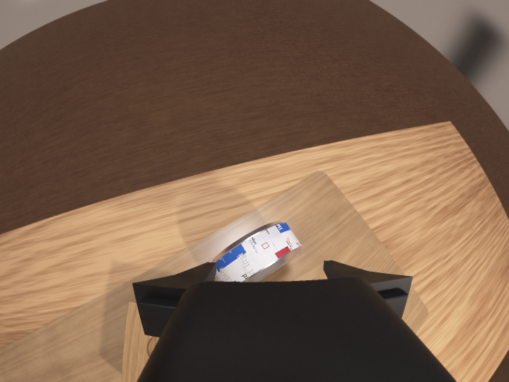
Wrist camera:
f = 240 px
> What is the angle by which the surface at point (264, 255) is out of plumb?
89°
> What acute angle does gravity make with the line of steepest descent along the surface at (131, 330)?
90°
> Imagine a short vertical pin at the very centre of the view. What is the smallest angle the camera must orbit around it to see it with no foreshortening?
61°
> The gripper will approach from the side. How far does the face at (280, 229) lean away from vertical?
55°
